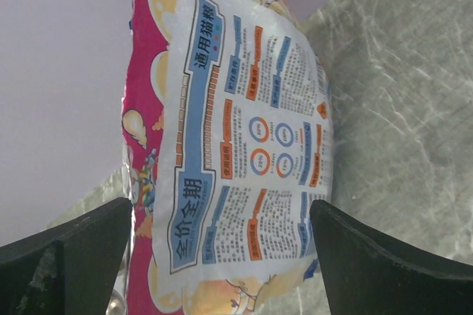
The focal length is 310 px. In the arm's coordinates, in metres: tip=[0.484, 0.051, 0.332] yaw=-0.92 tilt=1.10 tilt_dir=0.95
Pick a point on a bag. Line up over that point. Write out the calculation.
Bag: at (226, 115)
Where the gripper would land: (348, 210)
Gap right in the picture ≈ -0.056 m
Gap up in the picture ≈ 0.080 m
Picture right, in the arm's axes = (cos(yaw), sin(yaw)) = (cos(-0.92), sin(-0.92)) = (0.606, -0.796)
Picture up, in the arm's axes = (-sin(yaw), cos(yaw)) = (0.796, 0.606)
Move = gap right × picture right + gap up × picture up = -0.056 × (0.606, -0.796) + 0.080 × (0.796, 0.606) = (0.030, 0.093) m
Target = tip + move = (0.484, 0.051) + (0.030, 0.093) = (0.514, 0.144) m
Distance to move = √(0.030² + 0.093²) = 0.098 m
Lined up before the move (within 0.02 m)? 0.098 ≥ 0.02, so no
